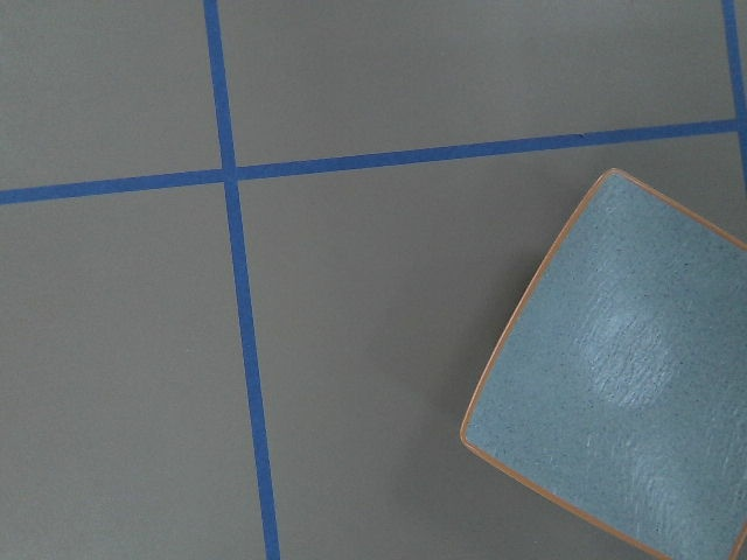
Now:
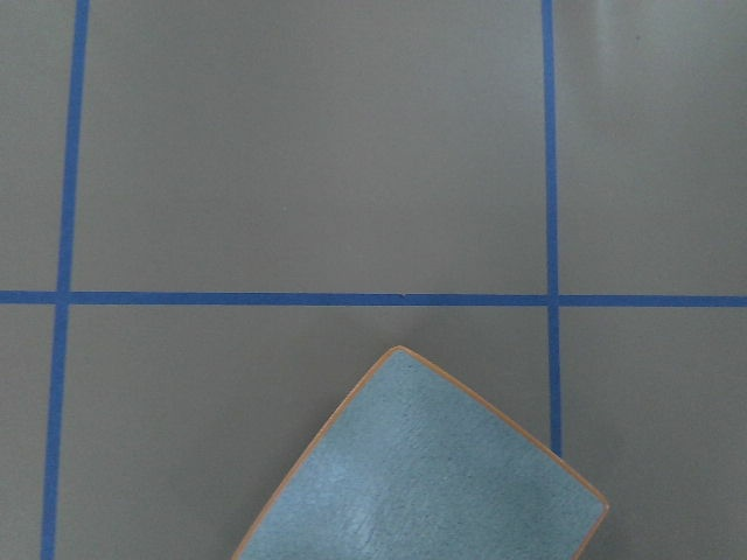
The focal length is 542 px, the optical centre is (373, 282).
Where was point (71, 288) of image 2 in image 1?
[237, 164]
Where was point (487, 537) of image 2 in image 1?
[716, 369]
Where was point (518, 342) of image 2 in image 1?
[709, 174]
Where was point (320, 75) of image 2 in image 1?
out of view
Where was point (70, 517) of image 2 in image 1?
[272, 397]
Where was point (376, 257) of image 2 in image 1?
[548, 96]
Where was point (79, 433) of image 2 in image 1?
[268, 312]
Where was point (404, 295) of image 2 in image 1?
[583, 135]
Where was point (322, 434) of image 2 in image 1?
[539, 275]
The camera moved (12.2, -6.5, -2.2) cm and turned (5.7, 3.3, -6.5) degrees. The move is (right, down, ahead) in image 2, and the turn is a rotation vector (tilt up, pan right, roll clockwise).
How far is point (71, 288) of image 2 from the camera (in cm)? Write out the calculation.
Match in image 1: (237, 164)
Lens distortion: small
With the camera's turn undone = (237, 164) rotated by (-5.7, -3.3, 6.5) degrees = (217, 202)
Parallax in x = 217 - 71 = 146 px
Pixels from centre = 217 - 373 = -156 px
Depth = (focal length * move right - pixels from centre * move ahead) / parallax = (542 * 12.2 - (-156) * (-2.2)) / 146 = (6612.4 - 343.2) / 146 = 6269.2 / 146 = 42.9 cm
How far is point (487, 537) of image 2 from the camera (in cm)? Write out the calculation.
Match in image 1: (716, 369)
Lens distortion: small
With the camera's turn undone = (716, 369) rotated by (-5.7, -3.3, 6.5) degrees = (667, 458)
Parallax in x = 667 - 487 = 180 px
Pixels from centre = 667 - 373 = 294 px
Depth = (focal length * move right - pixels from centre * move ahead) / parallax = (542 * 12.2 - 294 * (-2.2)) / 180 = (6612.4 - (-646.8)) / 180 = 7259.2 / 180 = 40.3 cm
